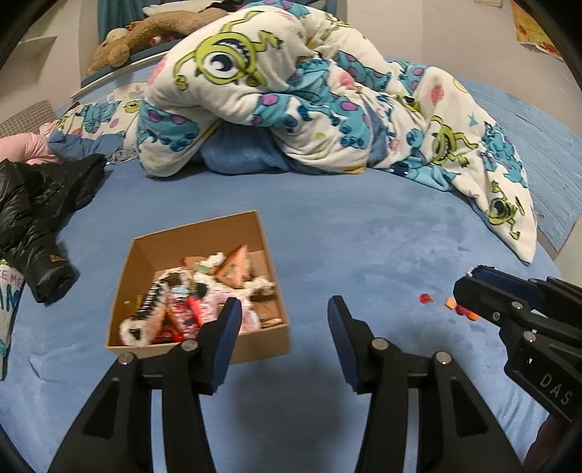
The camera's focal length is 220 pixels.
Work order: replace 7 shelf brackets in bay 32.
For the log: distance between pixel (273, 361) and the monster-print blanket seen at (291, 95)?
Approximately 0.514 meters.
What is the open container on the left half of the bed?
A cardboard box
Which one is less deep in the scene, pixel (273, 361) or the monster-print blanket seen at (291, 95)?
Pixel (273, 361).
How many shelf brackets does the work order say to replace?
7 shelf brackets
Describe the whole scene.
A bed with a blue sheet has a bunched-up white blanket with colourful cartoon monsters across its far side. An open cardboard box full of mixed small items sits on the left, with something black and shiny beyond it, and a few small red and orange things lie on the right. Black gripper parts reach in from the bottom and right edges.
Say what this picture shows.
It shows black gripper parts over a blue-sheeted bed that holds an open box of small items and a rumpled cartoon-print blanket.
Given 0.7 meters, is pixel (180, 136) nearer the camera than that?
Yes.
